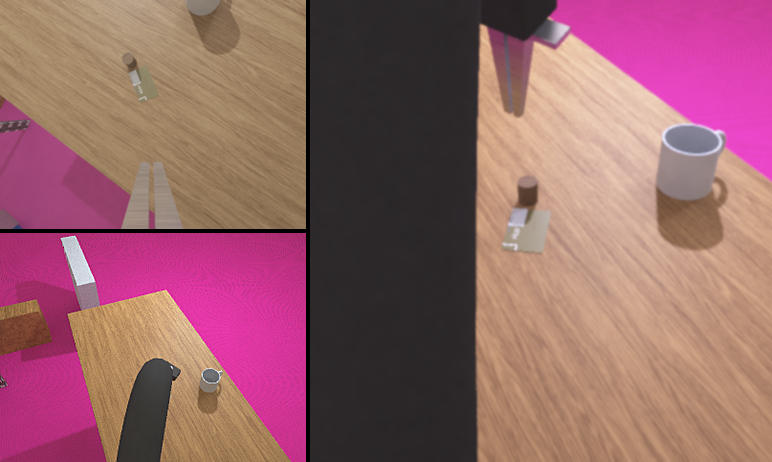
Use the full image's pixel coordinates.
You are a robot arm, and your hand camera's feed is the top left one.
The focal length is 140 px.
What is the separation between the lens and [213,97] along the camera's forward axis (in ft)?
1.097

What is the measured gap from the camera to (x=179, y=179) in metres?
0.355

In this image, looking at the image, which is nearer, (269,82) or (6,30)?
(269,82)

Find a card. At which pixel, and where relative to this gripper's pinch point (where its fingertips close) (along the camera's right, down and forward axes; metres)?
[143,83], offset (-0.023, -0.122, 0.248)

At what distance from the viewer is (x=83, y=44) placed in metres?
0.379

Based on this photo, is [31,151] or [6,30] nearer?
[6,30]

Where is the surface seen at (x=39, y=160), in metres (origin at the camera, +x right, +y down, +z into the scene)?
(-1.236, 0.495, 1.475)

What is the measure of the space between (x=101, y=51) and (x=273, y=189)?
556mm

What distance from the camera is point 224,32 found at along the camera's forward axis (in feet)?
1.065

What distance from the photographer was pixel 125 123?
1.214 ft

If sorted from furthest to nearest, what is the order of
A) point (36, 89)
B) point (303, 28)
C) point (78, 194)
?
point (78, 194)
point (36, 89)
point (303, 28)

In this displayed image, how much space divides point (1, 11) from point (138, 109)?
0.524m

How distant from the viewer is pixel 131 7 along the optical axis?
0.355 m

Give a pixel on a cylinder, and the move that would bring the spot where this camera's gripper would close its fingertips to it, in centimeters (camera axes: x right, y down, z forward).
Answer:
[129,60], offset (-5.6, -17.2, 21.8)

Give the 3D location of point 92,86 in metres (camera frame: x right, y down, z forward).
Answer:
(-0.169, -0.078, 0.380)

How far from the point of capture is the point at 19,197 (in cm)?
153.2

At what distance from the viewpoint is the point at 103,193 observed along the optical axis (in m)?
1.379

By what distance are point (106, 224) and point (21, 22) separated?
1710mm

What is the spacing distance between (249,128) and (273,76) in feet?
0.429
